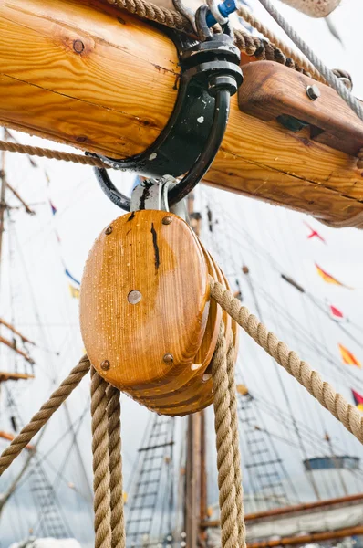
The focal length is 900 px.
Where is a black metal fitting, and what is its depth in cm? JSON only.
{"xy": [189, 115], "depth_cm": 139.8}
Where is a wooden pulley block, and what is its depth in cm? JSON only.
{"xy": [144, 303], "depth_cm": 124.3}
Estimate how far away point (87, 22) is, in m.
1.333
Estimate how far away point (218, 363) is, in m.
1.279
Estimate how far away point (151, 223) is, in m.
1.292
